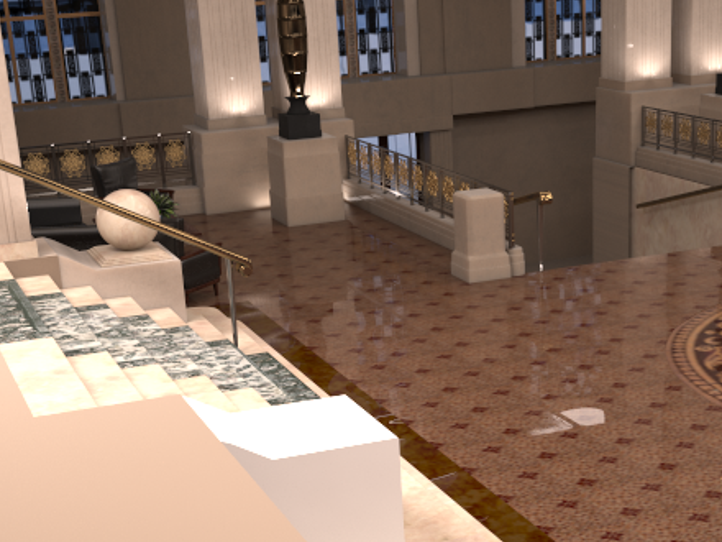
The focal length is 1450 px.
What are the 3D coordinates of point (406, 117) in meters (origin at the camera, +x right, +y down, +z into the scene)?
(0.81, -2.63, 25.98)

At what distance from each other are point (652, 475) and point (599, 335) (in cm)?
323

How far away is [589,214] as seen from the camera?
28306mm

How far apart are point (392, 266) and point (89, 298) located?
438 cm

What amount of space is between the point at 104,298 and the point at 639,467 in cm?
473

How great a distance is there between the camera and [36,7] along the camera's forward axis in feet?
80.6

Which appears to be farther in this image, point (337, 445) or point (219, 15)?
point (219, 15)

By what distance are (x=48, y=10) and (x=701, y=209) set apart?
11.6m

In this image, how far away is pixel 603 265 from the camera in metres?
14.4

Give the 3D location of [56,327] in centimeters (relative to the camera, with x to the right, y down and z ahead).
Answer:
(-202, 39, 981)

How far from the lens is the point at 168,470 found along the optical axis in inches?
259

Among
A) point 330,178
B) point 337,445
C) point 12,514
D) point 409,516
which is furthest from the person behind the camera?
point 330,178

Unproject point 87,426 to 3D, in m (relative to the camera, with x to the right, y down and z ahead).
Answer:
(-1.37, 0.78, 7.29)

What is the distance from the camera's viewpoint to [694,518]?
8083 mm

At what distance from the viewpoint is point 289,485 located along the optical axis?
7.15m

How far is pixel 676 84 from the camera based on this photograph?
2058 cm

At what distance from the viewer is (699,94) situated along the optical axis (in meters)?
20.2

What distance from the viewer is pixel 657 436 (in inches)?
373

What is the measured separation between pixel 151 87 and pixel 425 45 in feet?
16.1

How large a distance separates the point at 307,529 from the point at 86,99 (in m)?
18.8

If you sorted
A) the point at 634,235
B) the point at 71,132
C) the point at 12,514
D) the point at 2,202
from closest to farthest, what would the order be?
the point at 12,514
the point at 2,202
the point at 634,235
the point at 71,132

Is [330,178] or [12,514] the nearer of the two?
[12,514]

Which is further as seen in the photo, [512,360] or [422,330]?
[422,330]
